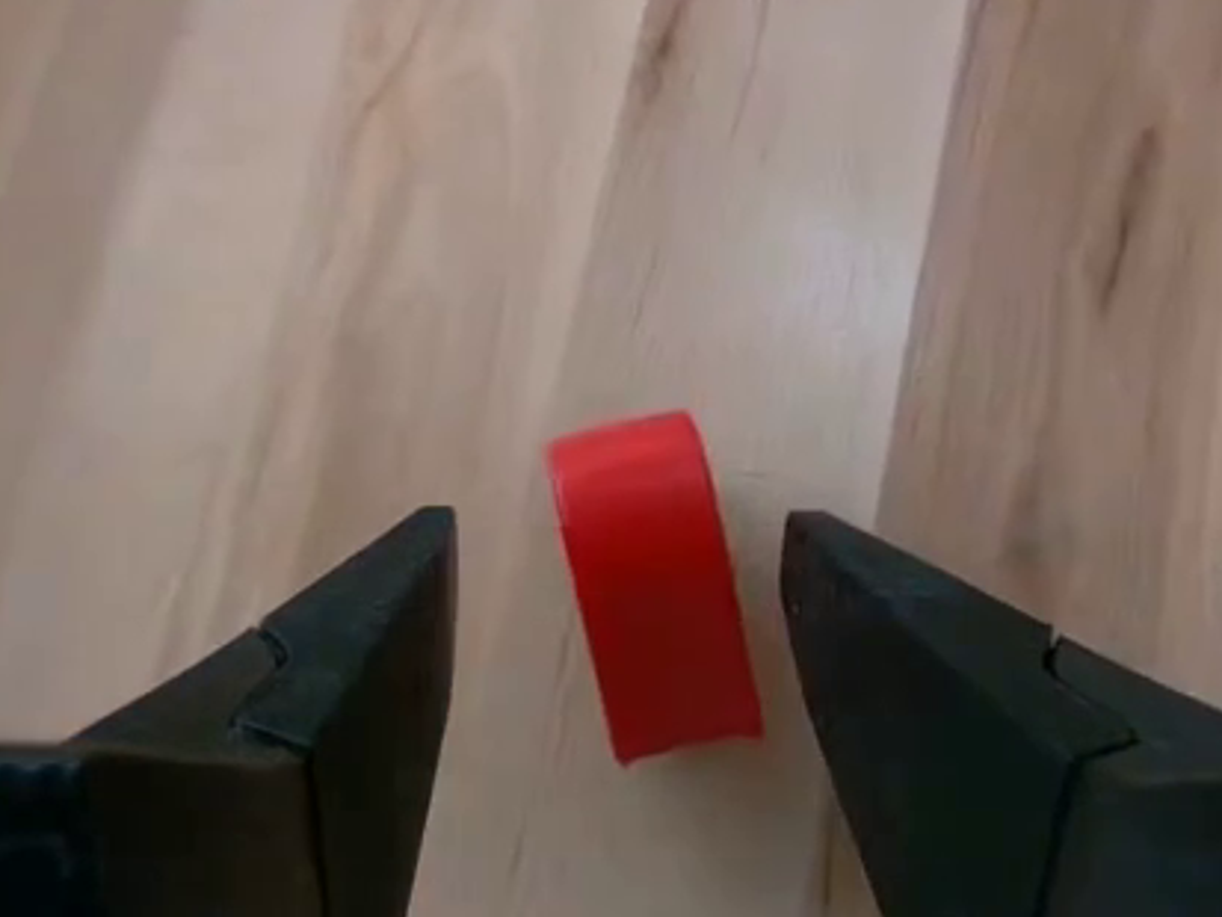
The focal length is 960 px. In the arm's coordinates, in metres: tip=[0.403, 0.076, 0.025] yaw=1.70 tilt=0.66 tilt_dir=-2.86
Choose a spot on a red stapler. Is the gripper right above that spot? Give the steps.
Red stapler: pixel (649, 584)
Going straight down, the gripper lands at: (624, 571)
Error right in the image ≈ 0.003 m
Error up in the image ≈ -0.002 m
Image right, in the arm's axes = (cos(yaw), sin(yaw)) = (cos(1.70), sin(1.70)) = (-0.129, 0.992)
Image up, in the arm's axes = (-sin(yaw), cos(yaw)) = (-0.992, -0.129)
Move = error right * image right + error up * image up = 0.003 * (-0.129, 0.992) + (-0.002) * (-0.992, -0.129) = (0.002, 0.003) m
Target = tip + move = (0.403, 0.076) + (0.002, 0.003) = (0.405, 0.079) m
Length of the move = sqrt(0.002^2 + 0.003^2) = 0.004 m
Lined up (within 0.02 m)? 0.004 < 0.02, so yes
